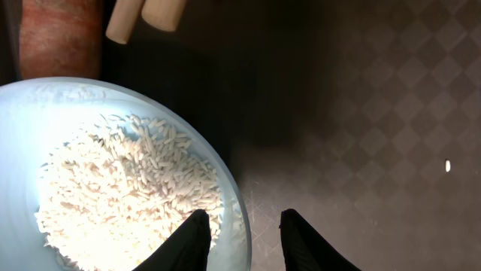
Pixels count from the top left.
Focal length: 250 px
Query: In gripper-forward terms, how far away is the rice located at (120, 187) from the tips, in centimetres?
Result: 2.1
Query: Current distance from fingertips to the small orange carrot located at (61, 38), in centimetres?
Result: 9.9
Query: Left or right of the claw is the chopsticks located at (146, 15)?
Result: left
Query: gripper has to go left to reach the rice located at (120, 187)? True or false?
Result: true
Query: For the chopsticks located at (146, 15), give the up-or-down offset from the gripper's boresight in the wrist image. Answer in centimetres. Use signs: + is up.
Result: 7.2
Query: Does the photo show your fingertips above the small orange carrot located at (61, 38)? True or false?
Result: false
